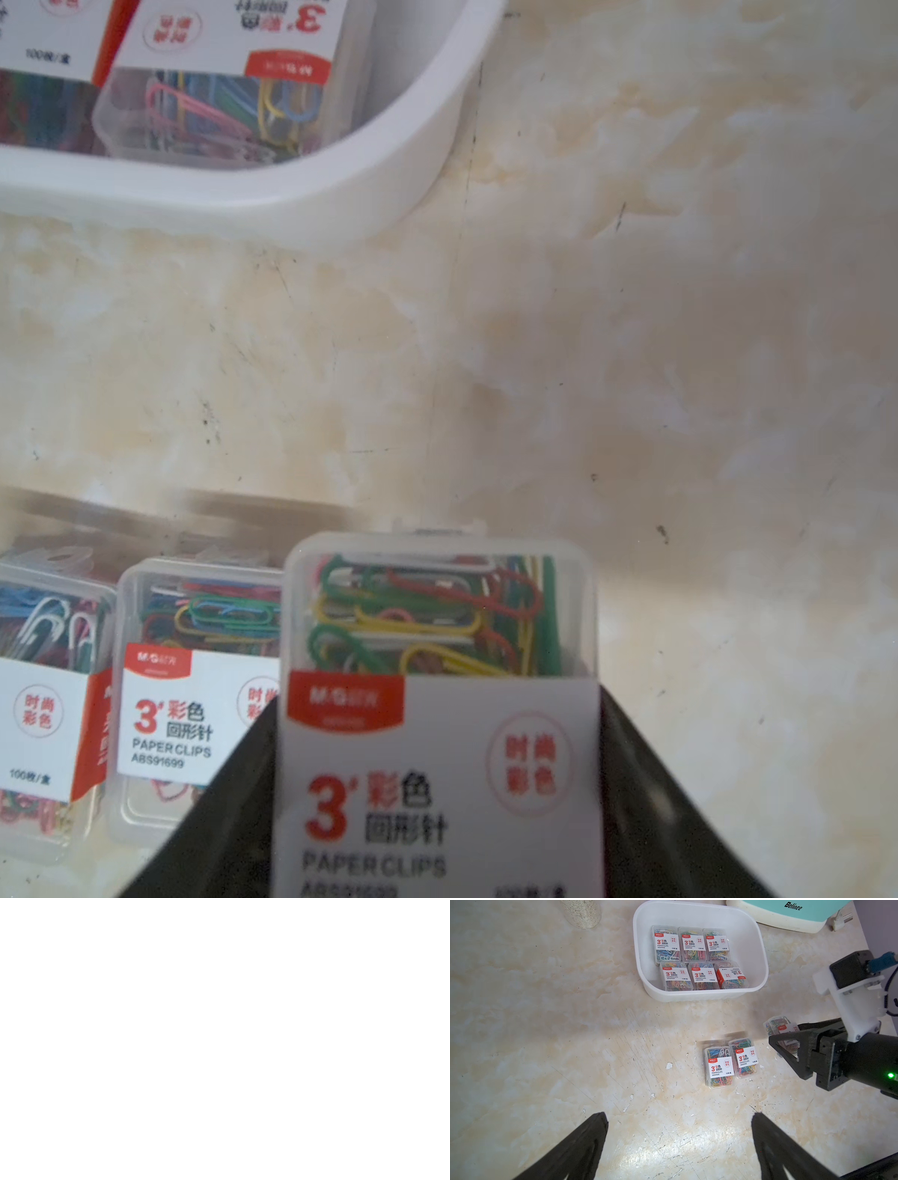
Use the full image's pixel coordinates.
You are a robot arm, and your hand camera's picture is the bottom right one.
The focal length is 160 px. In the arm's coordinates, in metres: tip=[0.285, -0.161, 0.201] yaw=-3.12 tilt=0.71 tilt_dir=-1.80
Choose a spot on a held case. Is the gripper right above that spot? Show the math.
Held case: at (777, 1026)
Spot straight below the gripper: (652, 1090)
Offset right in the picture: about 0.205 m
Offset up in the picture: about 0.102 m
Picture right, in the arm's axes = (cos(yaw), sin(yaw)) = (cos(-3.12), sin(-3.12)) = (-1.000, -0.022)
Picture up, in the arm's axes = (-sin(yaw), cos(yaw)) = (0.022, -1.000)
Move = offset right * picture right + offset up * picture up = 0.205 * (-1.000, -0.022) + 0.102 * (0.022, -1.000) = (-0.203, -0.107) m
Target = tip + move = (0.285, -0.161) + (-0.203, -0.107) = (0.082, -0.268) m
Distance to move = sqrt((-0.203)^2 + (-0.107)^2) = 0.229 m
Lined up (within 0.02 m)? 0.229 >= 0.02, so no
